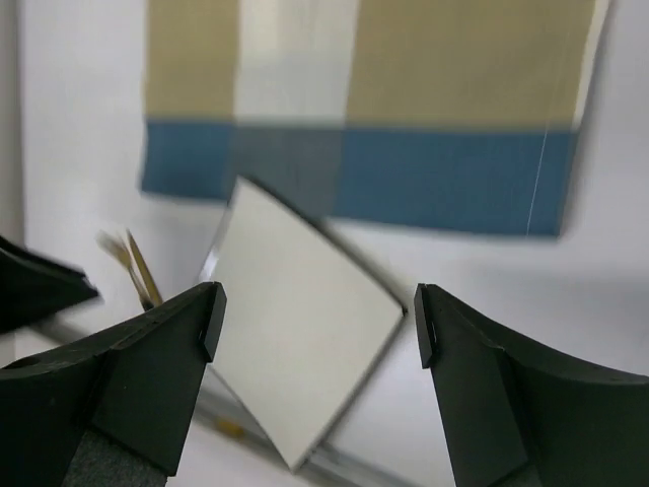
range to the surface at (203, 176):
46 centimetres.
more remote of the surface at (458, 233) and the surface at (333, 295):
The surface at (333, 295).
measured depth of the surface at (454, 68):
31 centimetres.
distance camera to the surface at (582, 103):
27 centimetres.
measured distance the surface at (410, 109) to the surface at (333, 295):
18 centimetres.
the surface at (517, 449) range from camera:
7 centimetres.
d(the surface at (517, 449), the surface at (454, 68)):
30 centimetres.
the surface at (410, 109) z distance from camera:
33 centimetres.
